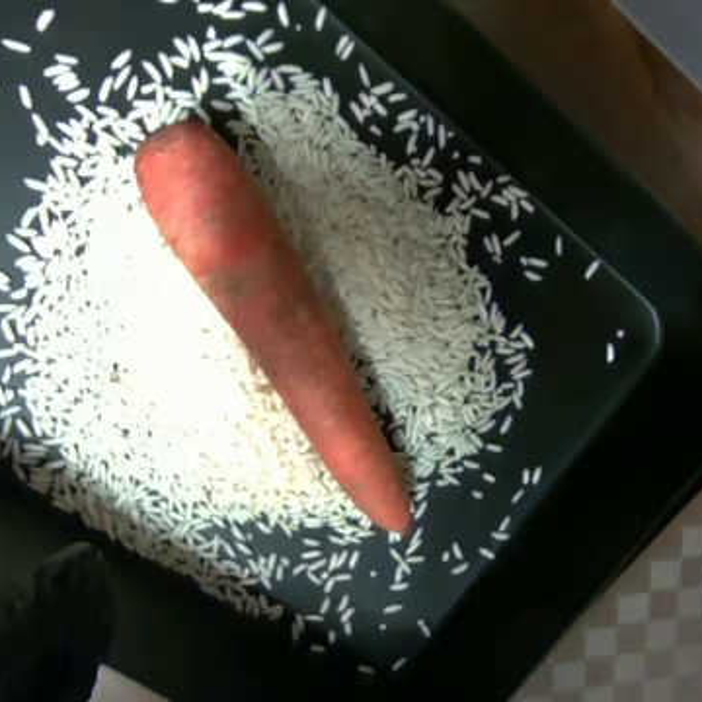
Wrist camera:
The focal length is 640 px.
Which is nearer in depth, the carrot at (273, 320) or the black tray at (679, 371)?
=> The carrot
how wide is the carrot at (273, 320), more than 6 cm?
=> No
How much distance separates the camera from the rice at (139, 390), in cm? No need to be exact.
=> 19 cm
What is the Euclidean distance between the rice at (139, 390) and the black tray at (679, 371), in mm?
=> 171 mm
